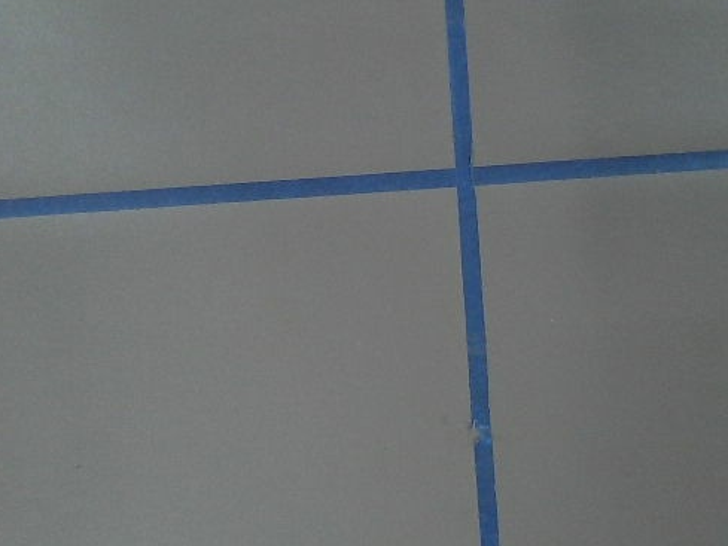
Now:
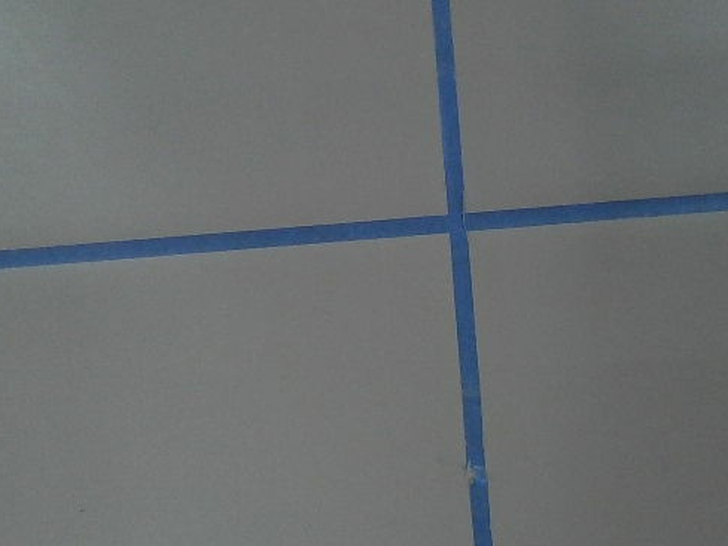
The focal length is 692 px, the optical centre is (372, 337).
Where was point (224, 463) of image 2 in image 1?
[224, 419]
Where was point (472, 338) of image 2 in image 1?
[478, 295]
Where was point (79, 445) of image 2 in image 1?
[76, 400]
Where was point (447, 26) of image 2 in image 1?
out of view
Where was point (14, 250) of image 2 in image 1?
[11, 200]
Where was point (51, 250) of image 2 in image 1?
[49, 200]
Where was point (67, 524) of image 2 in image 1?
[63, 480]
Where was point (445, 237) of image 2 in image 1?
[453, 191]
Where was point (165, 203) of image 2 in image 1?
[167, 153]
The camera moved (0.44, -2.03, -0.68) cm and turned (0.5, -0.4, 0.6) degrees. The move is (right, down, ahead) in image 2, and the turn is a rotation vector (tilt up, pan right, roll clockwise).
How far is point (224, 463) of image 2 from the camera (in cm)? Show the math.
In image 1: (224, 419)
Lens distortion: small
Without the rotation = (224, 419) rotated by (-0.5, 0.4, -0.6) degrees = (230, 427)
Parallax in y = 427 - 463 = -36 px
Pixels from centre = 427 - 337 = 90 px
Depth = (focal length * move down - pixels from centre * move ahead) / parallax = (692 * (-2.03) - 90 * (-0.68)) / (-36) = (-1404.76 - (-61.2)) / (-36) = -1343.56 / (-36) = 37.3 cm
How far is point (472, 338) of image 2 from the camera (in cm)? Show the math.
In image 1: (478, 295)
Lens distortion: small
Without the rotation = (478, 295) rotated by (-0.5, 0.4, -0.6) degrees = (482, 300)
Parallax in y = 300 - 338 = -38 px
Pixels from centre = 300 - 337 = -37 px
Depth = (focal length * move down - pixels from centre * move ahead) / parallax = (692 * (-2.03) - (-37) * (-0.68)) / (-38) = (-1404.76 - 25.16) / (-38) = -1429.92 / (-38) = 37.6 cm
